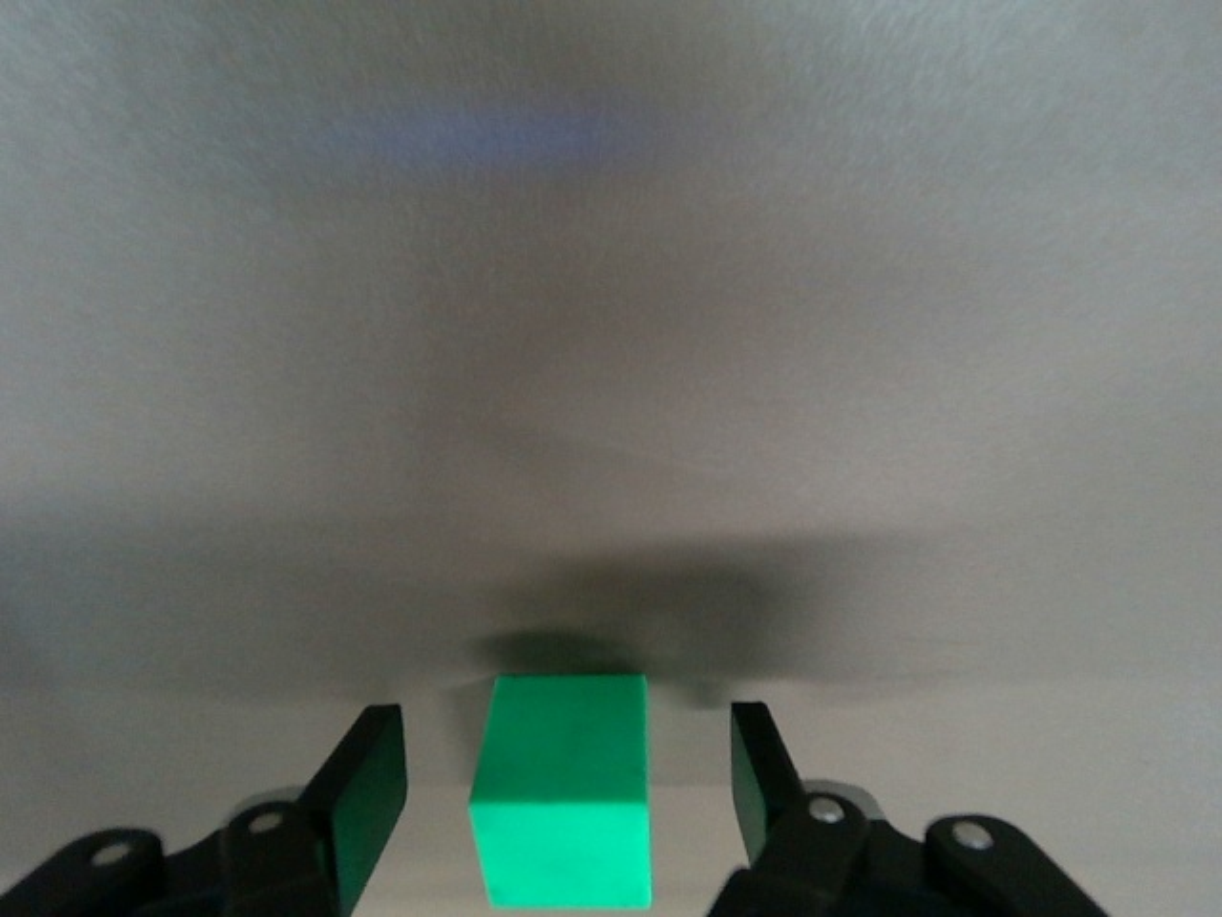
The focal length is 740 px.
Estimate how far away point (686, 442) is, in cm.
14.0
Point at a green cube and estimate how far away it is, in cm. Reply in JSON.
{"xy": [562, 784], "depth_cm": 14.6}
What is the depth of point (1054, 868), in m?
0.095
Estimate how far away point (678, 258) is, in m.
0.123
